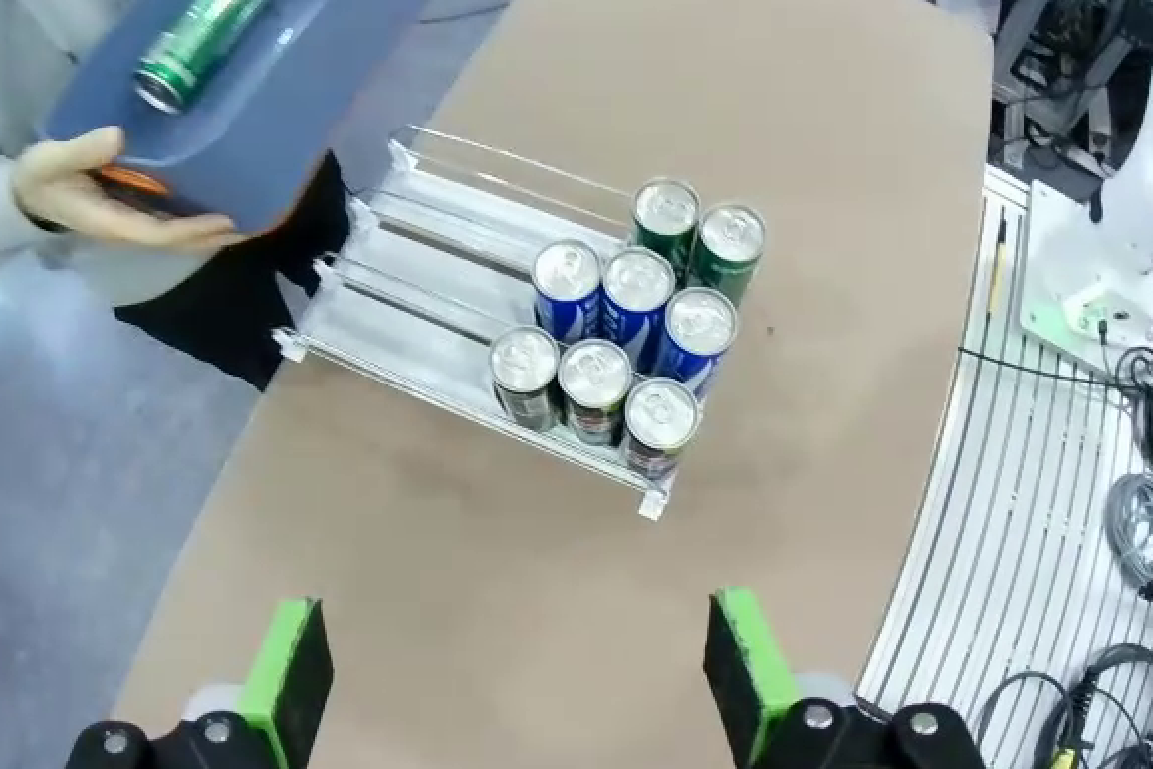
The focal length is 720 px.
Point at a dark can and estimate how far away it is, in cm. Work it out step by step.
Position in the image: (592, 367)
Edges: (560, 385), (627, 396)
Apparent size = sqrt((627 - 560)^2 + (396 - 385)^2) = 68 px
Actual size: about 4.7 cm
Distance from the camera = focal length * actual size / apparent size = 720 * 4.7 / 68 = 49.8 cm
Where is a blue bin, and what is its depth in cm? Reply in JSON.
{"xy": [239, 154], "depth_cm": 39.6}
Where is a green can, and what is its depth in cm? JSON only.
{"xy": [186, 54], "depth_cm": 45.1}
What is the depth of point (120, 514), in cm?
154.8
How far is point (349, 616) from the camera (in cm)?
58.5
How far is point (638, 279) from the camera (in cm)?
50.5
